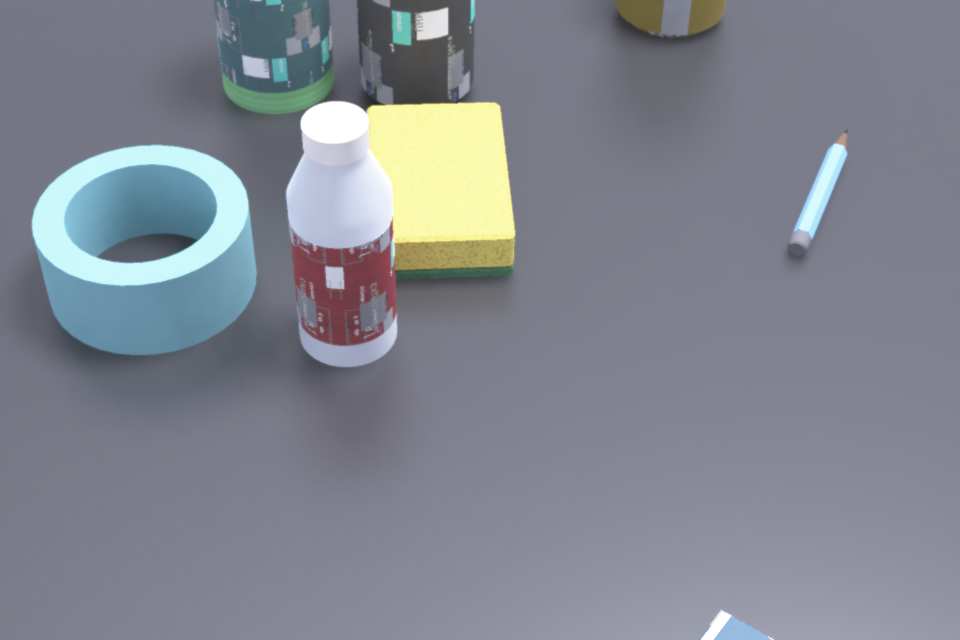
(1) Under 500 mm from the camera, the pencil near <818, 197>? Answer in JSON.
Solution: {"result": false}
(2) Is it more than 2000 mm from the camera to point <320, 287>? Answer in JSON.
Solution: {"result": false}
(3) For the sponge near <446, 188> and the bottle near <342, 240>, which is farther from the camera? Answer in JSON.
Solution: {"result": "sponge"}
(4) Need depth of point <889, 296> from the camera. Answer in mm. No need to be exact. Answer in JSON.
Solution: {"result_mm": 820}
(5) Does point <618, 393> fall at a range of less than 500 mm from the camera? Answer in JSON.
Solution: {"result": false}
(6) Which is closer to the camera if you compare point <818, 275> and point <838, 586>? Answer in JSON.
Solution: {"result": "point <838, 586>"}
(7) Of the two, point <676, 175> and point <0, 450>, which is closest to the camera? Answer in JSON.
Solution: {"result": "point <0, 450>"}
